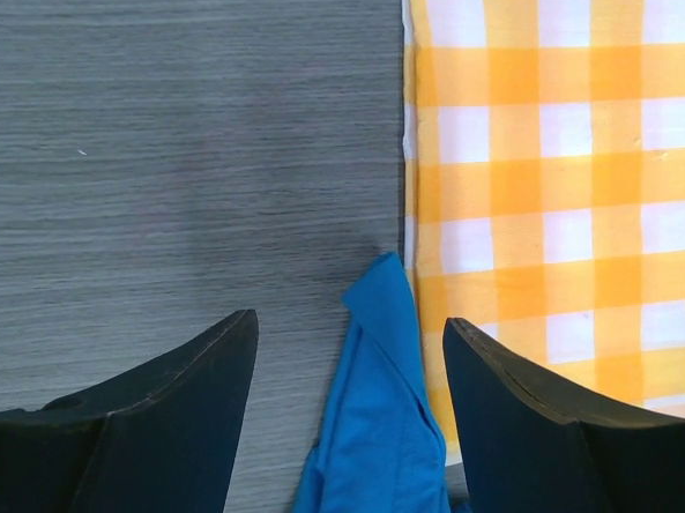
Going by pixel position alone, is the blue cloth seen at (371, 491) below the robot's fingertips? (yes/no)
Yes.
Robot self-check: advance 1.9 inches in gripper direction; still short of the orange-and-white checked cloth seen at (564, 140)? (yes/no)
Yes.
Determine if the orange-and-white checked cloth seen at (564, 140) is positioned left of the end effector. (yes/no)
No.
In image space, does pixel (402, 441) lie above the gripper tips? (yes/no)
No.
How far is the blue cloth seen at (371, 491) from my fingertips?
0.101 metres.
